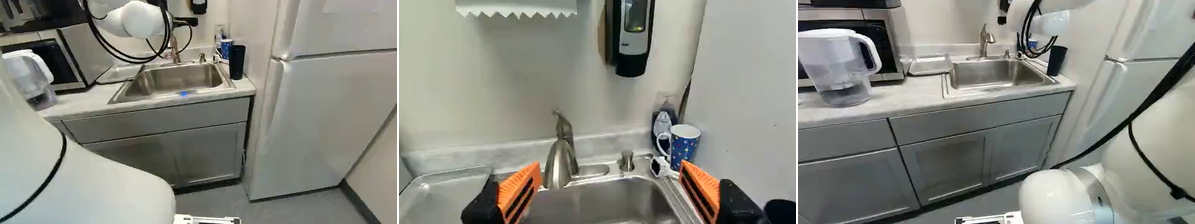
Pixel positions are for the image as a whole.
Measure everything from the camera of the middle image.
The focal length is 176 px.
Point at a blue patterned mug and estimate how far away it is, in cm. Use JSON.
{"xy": [683, 148], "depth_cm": 54.6}
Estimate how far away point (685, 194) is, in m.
0.514
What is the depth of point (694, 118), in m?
0.583
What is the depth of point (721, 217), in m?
0.113
